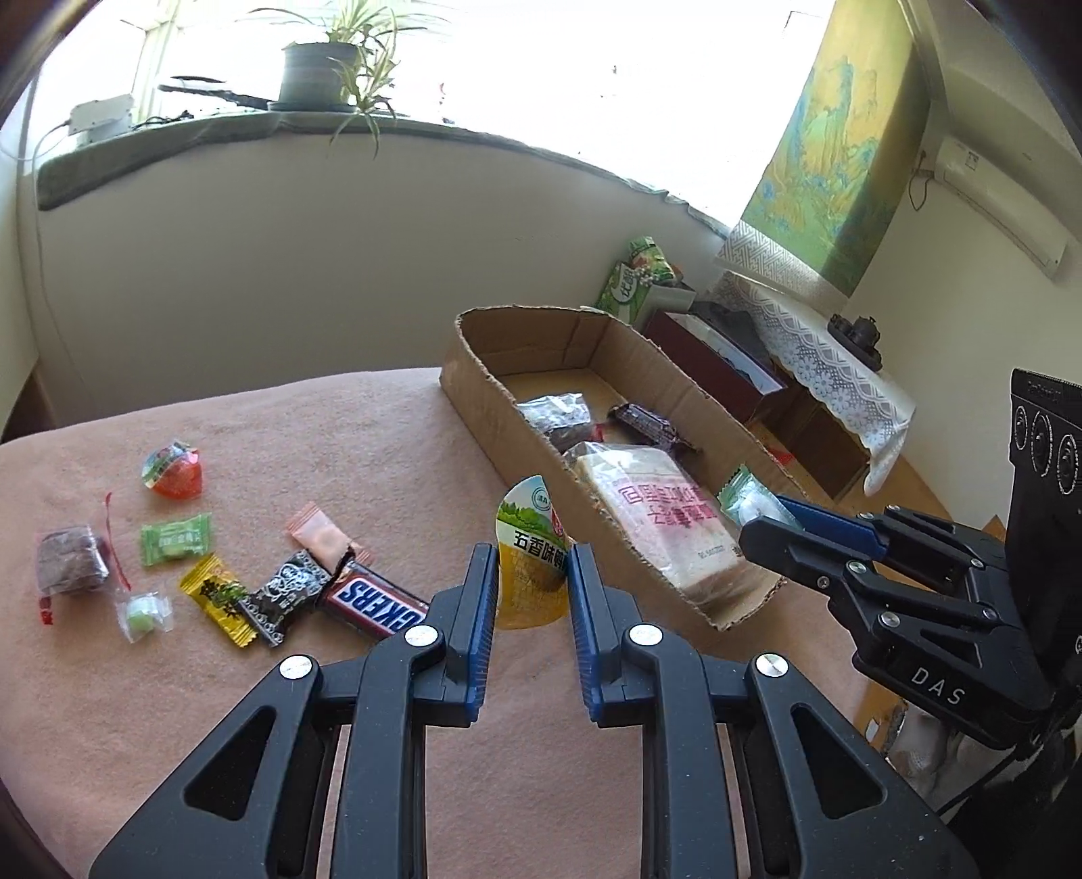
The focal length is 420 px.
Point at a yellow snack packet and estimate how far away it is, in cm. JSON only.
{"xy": [531, 541], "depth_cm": 11.2}
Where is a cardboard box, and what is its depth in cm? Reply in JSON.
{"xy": [508, 352], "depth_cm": 33.4}
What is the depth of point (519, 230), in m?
0.697
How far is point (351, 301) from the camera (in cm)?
62.1
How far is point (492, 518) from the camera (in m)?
0.244
